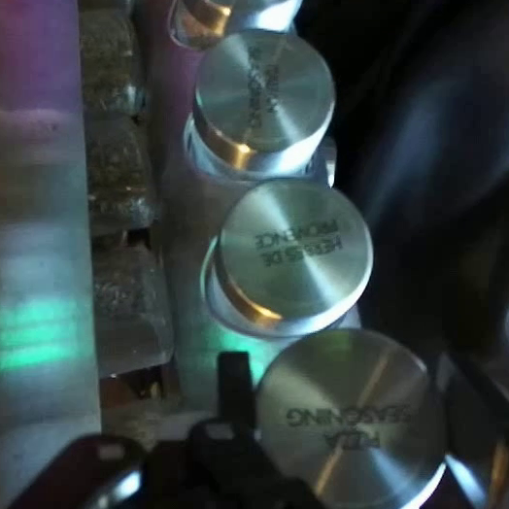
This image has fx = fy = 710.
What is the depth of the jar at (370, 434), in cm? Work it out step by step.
True size: about 4.2 cm
Endpoints: (285, 350), (429, 493)
Size in the image = sqrt((429 - 285)^2 + (493 - 350)^2) = 203 px
Distance = focal length * true size / size in the image = 710 * 4.2 / 203 = 14.7 cm
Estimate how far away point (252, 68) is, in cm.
18.9
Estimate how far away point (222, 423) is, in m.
0.126
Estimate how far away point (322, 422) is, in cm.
14.9
